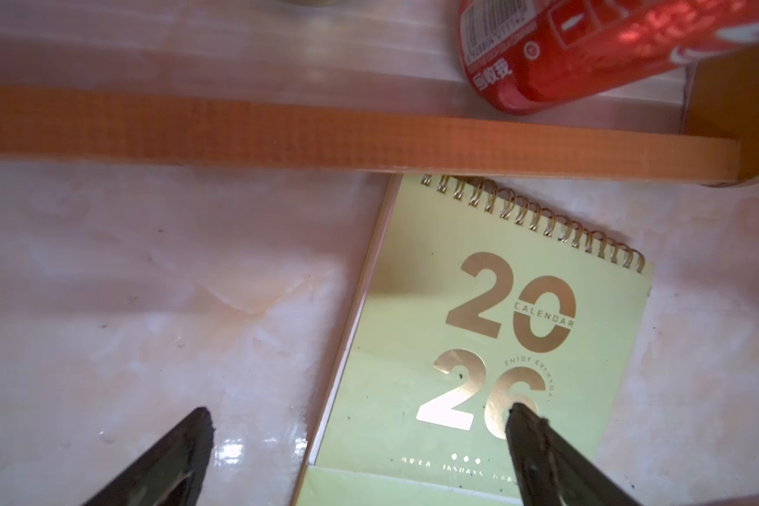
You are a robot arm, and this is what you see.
Query: Tell me the gap between the fingertips and the red can. (Unit: cm) Round it. Write numbers in words.
Result: Thirteen centimetres.
Query: The yellow-green calendar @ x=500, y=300 is the target. How far do I shift sideways and vertically to align in cm? Round it. Write numbers in words.
Result: Seven centimetres right, zero centimetres up.
